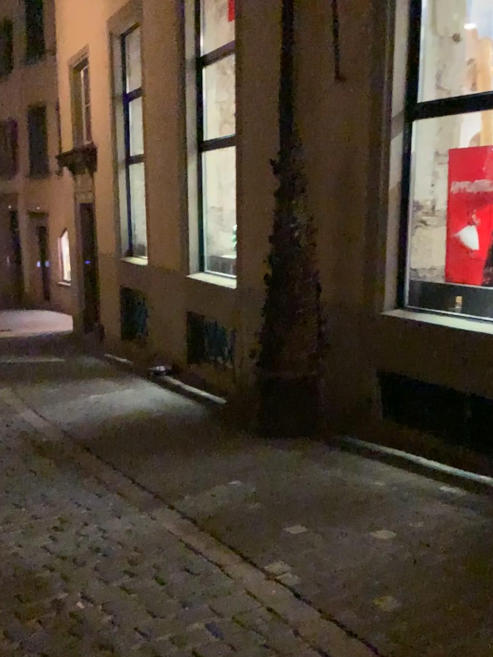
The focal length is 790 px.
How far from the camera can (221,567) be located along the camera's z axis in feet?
11.5

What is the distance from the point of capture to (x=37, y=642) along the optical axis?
277cm

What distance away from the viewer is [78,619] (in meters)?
2.96

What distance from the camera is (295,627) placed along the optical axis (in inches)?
114

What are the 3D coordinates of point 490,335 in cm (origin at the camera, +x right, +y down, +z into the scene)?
(147, 4, 473)

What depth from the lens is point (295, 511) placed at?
13.6 feet

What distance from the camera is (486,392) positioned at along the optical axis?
15.7 ft

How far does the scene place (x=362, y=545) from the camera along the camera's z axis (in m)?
3.64

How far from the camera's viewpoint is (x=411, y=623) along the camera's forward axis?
287 cm

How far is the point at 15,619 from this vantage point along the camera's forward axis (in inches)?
116
